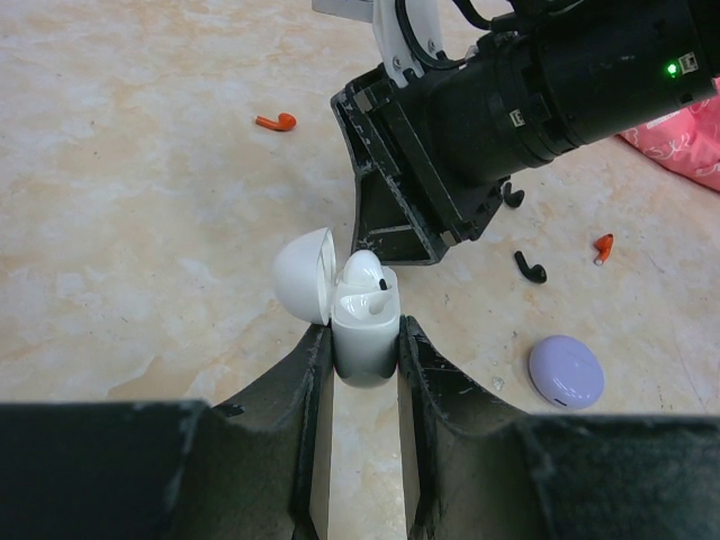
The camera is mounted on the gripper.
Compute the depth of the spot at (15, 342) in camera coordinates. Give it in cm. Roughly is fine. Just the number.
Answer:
22
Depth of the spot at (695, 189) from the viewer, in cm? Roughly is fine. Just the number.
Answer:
51
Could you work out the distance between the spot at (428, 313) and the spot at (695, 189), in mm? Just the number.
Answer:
428
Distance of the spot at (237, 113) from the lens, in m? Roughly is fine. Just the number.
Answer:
0.36
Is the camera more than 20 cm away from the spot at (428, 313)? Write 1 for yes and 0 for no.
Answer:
1
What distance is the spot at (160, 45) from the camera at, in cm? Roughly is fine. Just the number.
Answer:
39
